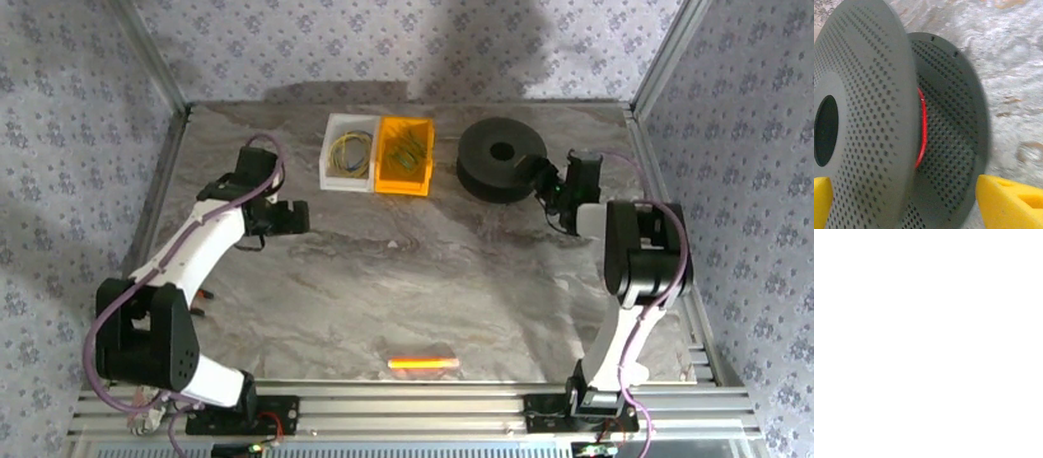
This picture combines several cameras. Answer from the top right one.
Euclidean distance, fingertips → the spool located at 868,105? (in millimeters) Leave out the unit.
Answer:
44
